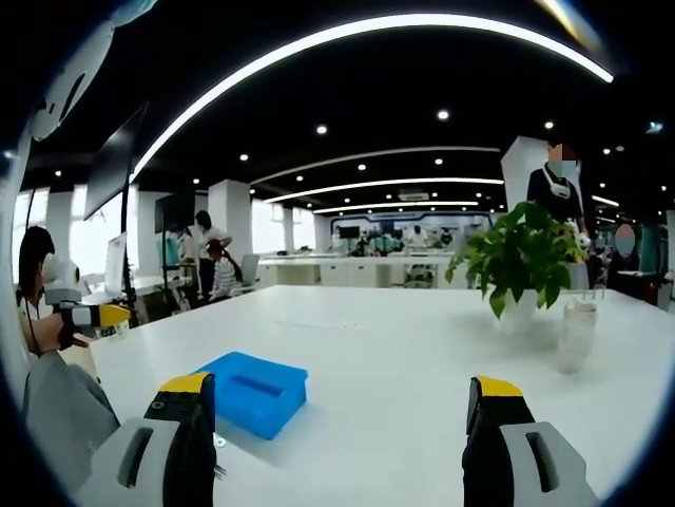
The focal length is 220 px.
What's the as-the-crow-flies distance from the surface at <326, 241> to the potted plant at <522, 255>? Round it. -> Straight line: 529 cm.
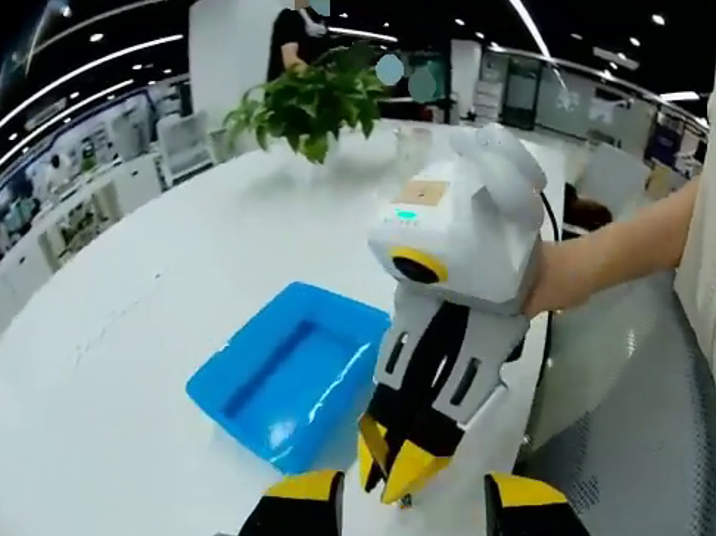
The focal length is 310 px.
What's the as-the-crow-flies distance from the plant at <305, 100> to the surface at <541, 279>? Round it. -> Straight line: 60 cm.
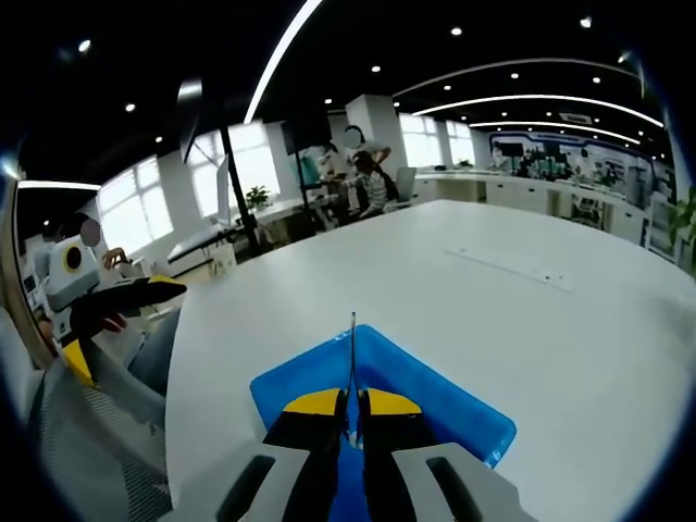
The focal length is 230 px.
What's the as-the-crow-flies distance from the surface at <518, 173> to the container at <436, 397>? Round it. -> Straight line: 586 cm.
